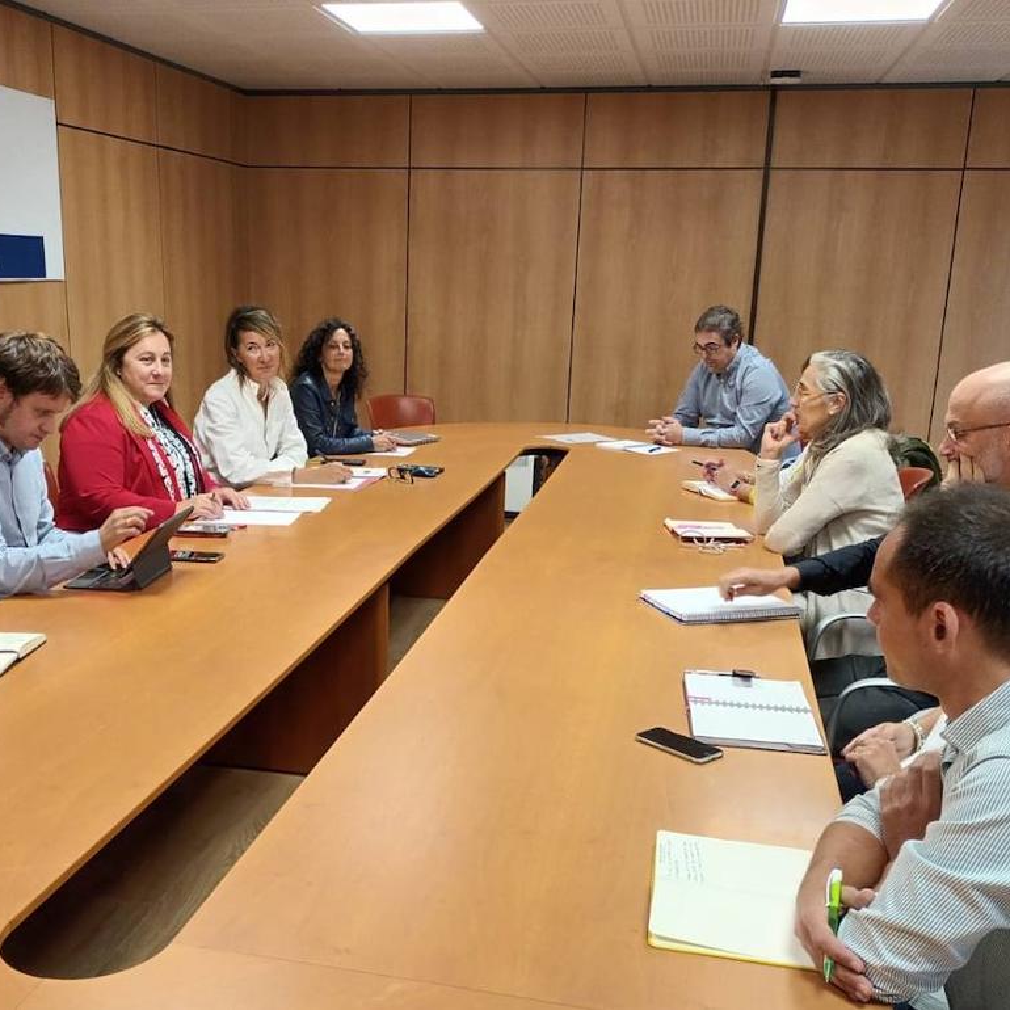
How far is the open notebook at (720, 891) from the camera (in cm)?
136.9
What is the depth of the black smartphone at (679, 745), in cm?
180.9
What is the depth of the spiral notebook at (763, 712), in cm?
195.8
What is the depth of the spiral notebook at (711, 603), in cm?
255.5
